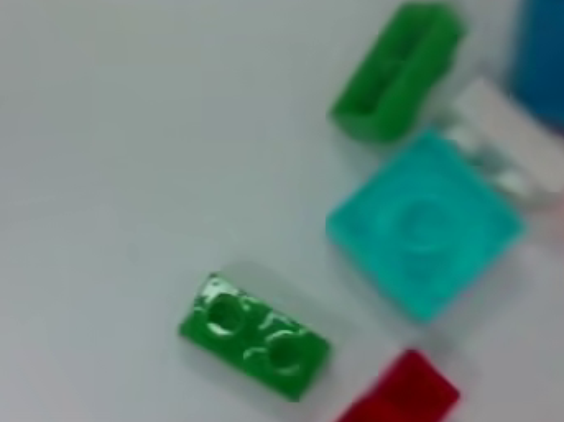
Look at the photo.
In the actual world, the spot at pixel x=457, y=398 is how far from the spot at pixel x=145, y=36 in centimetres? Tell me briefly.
About 10.5 centimetres, straight-line.
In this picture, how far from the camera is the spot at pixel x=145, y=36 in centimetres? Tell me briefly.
Depth: 22.5 centimetres.
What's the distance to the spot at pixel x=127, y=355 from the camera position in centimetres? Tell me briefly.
Looks like 21.6 centimetres.
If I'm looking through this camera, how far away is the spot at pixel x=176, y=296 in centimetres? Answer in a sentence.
It's roughly 21.9 centimetres from the lens.
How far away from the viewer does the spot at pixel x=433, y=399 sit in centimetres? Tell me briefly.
21.2 centimetres or so.
